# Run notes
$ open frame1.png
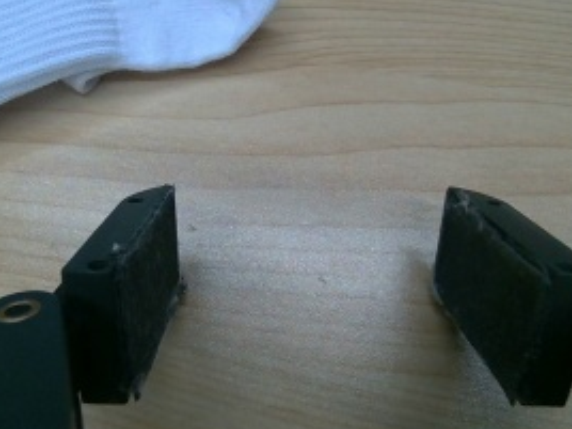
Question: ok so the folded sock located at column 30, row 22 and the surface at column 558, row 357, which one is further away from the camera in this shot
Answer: Between the folded sock located at column 30, row 22 and the surface at column 558, row 357, the greater distance from the camera belongs to the folded sock located at column 30, row 22.

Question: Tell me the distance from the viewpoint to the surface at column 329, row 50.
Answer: The depth of the surface at column 329, row 50 is 5.5 in.

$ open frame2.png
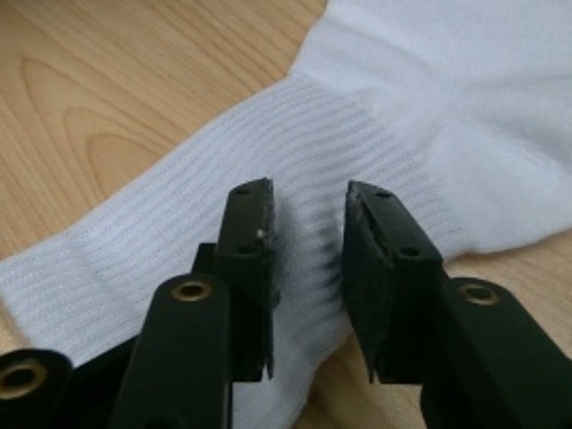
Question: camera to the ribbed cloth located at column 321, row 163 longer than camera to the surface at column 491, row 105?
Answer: No.

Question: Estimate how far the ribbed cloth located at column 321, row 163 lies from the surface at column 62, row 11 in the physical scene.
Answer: Taking depth into account, the surface at column 62, row 11 and the ribbed cloth located at column 321, row 163 are 4.7 in apart.

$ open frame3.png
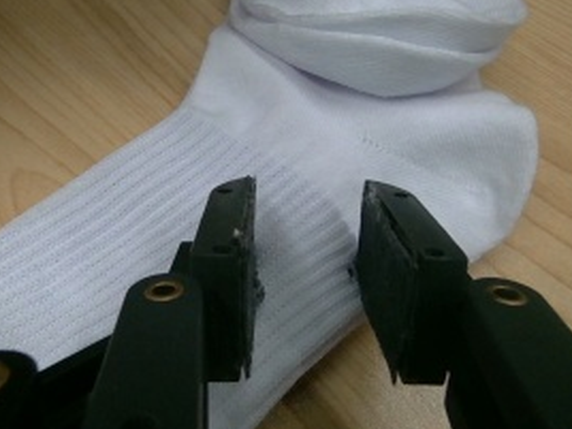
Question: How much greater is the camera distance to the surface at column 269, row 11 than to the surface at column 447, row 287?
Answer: The surface at column 269, row 11 sits deeper in the scene than the surface at column 447, row 287, by 2.4 in.

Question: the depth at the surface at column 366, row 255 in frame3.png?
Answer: The surface at column 366, row 255 in frame3.png appears at a camera distance of 3.6 in.

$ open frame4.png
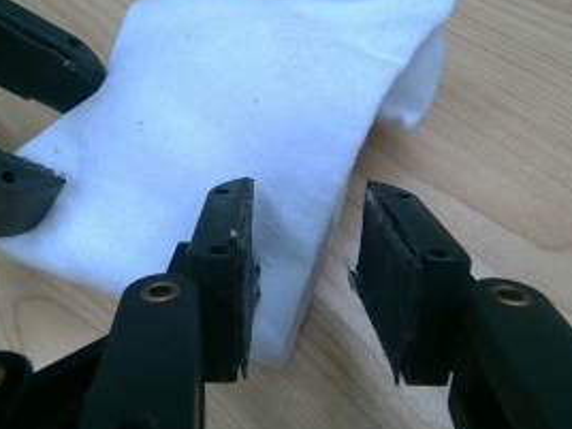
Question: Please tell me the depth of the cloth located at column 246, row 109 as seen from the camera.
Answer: The distance from the camera to the cloth located at column 246, row 109 comes out to 4.5 in.

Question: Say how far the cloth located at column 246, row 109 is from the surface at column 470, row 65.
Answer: The real-world distance between the cloth located at column 246, row 109 and the surface at column 470, row 65 is approximately 4.0 in.

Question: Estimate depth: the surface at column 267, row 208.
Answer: The estimated depth of the surface at column 267, row 208 from the camera is 3.7 in.

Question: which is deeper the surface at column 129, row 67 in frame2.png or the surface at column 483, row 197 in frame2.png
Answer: Of the surface at column 129, row 67 in frame2.png and the surface at column 483, row 197 in frame2.png, the more remote from the camera is the surface at column 129, row 67 in frame2.png.

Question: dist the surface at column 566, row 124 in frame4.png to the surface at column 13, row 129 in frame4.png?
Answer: The surface at column 13, row 129 in frame4.png lies at a distance from the surface at column 566, row 124 in frame4.png of about 7.5 in.

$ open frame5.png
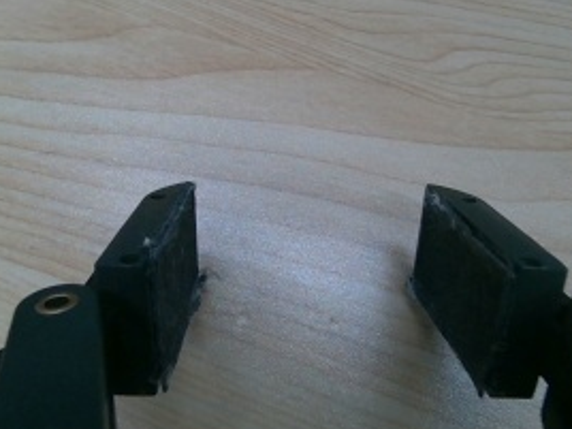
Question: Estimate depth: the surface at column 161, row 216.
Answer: The surface at column 161, row 216 sits 3.1 in from the camera.

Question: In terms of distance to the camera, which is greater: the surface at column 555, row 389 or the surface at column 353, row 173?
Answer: When the surface at column 555, row 389 and the surface at column 353, row 173 are compared by camera distance, the farther is the surface at column 353, row 173.

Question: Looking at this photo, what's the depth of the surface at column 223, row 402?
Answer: The camera sees the surface at column 223, row 402 at a depth of 3.7 in.

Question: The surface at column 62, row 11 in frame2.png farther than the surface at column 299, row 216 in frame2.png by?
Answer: Behind the surface at column 299, row 216 in frame2.png, at a greater camera distance, sits the surface at column 62, row 11 in frame2.png, by 2.4 in.

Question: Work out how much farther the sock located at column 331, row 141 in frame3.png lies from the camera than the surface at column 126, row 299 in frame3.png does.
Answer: Measured from the camera, the sock located at column 331, row 141 in frame3.png sits behind the surface at column 126, row 299 in frame3.png by 2.1 in.

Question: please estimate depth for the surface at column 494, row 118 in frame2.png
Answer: The depth of the surface at column 494, row 118 in frame2.png is 5.1 in.

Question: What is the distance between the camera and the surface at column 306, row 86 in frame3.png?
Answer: The distance between the lens and the surface at column 306, row 86 in frame3.png is 5.1 in.

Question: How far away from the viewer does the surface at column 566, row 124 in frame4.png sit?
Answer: The distance between the lens and the surface at column 566, row 124 in frame4.png is 6.2 in.

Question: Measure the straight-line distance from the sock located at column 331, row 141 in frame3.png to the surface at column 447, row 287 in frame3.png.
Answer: The actual distance between the sock located at column 331, row 141 in frame3.png and the surface at column 447, row 287 in frame3.png is close to 2.3 in.

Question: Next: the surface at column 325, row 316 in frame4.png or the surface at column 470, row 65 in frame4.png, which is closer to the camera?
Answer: Checking the surface at column 325, row 316 in frame4.png against the surface at column 470, row 65 in frame4.png, the one with less depth is the surface at column 325, row 316 in frame4.png.

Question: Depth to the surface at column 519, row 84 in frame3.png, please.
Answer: Measured from the camera, the surface at column 519, row 84 in frame3.png is 6.0 in away.

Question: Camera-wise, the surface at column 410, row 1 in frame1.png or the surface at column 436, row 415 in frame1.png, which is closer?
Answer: Comparing the surface at column 410, row 1 in frame1.png with the surface at column 436, row 415 in frame1.png, the nearer to the camera is the surface at column 436, row 415 in frame1.png.

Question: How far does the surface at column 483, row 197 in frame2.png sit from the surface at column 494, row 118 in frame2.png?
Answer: The actual distance between the surface at column 494, row 118 in frame2.png and the surface at column 483, row 197 in frame2.png is close to 1.0 in.

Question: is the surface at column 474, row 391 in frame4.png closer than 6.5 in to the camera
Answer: Yes.

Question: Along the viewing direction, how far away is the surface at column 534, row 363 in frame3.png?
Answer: The distance between the lens and the surface at column 534, row 363 in frame3.png is 2.2 in.

